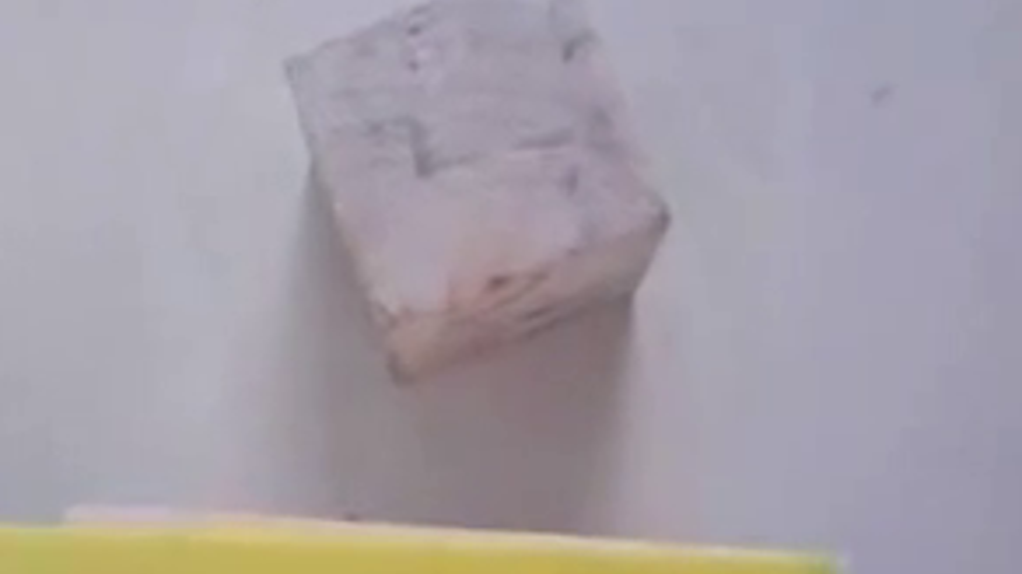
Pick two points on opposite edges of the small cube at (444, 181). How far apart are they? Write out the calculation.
True size ≈ 3.9 cm
Edges: (339, 223), (626, 111)
Size in pixels = √((626 - 339)² + (223 - 111)²) = 308 px
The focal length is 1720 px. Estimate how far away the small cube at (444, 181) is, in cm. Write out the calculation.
Depth = focal length × true size / size in pixels = 1720 × 3.9 / 308 = 21.8 cm
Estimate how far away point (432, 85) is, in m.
0.22
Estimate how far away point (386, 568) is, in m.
0.11
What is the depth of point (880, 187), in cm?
25.7
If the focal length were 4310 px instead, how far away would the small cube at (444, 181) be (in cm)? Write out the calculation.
Depth = focal length × true size / size in pixels = 4310 × 3.9 / 308 = 54.6 cm
